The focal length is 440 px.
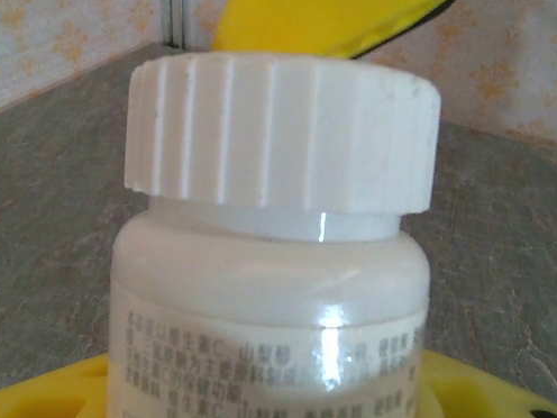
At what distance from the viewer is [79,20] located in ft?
1.785

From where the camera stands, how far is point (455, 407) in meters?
0.076

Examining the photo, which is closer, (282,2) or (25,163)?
(282,2)

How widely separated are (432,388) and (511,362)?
25.9 cm

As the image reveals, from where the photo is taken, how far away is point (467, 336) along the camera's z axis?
1.000 feet

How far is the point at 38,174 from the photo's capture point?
1.272 feet

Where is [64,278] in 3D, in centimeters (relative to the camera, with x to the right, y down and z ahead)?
(-15.1, 4.9, 30.3)

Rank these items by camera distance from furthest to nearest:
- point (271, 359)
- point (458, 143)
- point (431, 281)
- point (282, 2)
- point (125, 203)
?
point (458, 143) → point (125, 203) → point (431, 281) → point (282, 2) → point (271, 359)

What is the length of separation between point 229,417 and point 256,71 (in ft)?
0.141

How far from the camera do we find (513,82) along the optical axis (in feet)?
1.868

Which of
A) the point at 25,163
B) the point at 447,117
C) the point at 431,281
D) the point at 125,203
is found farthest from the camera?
the point at 447,117

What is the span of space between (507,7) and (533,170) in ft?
0.652

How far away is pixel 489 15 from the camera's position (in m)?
0.537

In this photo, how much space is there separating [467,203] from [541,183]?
10.2 cm

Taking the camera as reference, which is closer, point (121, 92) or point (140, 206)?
point (140, 206)

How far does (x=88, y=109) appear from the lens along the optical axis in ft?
1.604

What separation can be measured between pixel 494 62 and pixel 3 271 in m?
0.581

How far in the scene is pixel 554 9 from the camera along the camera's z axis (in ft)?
1.672

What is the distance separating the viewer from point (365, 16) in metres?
0.108

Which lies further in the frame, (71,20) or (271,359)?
(71,20)

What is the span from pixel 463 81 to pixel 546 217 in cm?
24.7

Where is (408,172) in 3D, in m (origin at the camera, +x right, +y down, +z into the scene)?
(0.018, -0.005, 0.062)

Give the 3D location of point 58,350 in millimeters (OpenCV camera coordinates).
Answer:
(-134, 86, 261)
